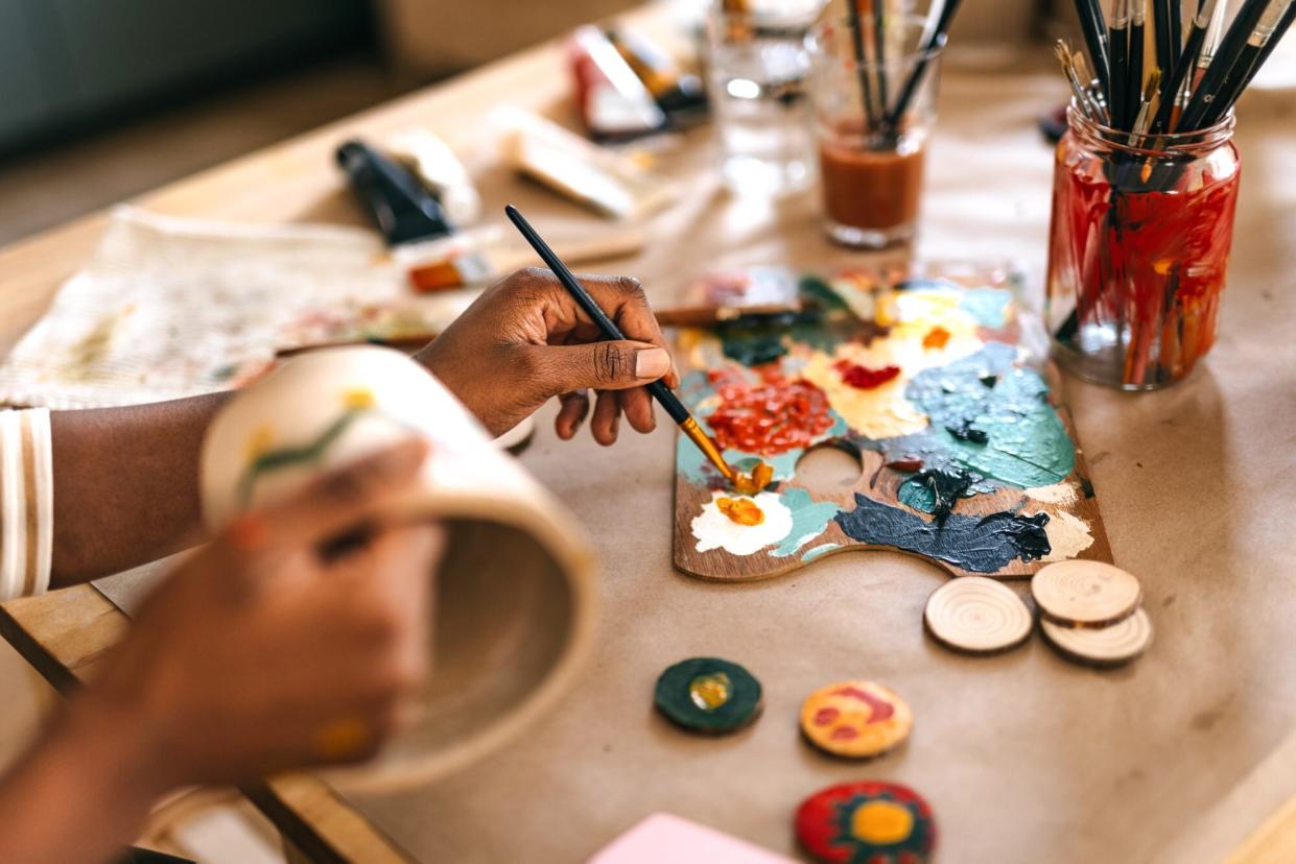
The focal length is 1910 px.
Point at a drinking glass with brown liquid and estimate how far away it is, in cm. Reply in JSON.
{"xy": [872, 126], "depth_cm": 111.4}
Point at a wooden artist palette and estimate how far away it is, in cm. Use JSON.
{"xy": [888, 432], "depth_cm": 94.2}
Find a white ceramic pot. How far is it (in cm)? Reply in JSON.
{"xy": [481, 568], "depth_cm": 75.4}
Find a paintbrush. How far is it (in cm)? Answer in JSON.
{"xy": [655, 386], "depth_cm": 92.3}
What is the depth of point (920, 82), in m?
1.10
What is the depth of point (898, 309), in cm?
104.2
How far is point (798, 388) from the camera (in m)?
0.98
